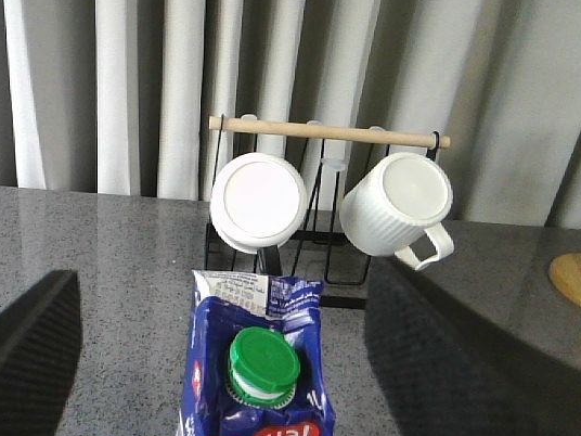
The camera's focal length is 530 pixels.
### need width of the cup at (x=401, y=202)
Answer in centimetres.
The true width of the cup at (x=401, y=202) is 10.0 cm.

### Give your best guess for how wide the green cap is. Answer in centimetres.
A grasp on the green cap requires a jaw opening of about 2.9 cm.

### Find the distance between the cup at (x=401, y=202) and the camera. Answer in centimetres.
The cup at (x=401, y=202) is at a depth of 48.5 cm.

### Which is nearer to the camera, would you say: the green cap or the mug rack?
Of the green cap and the mug rack, the camera is closer to the green cap.

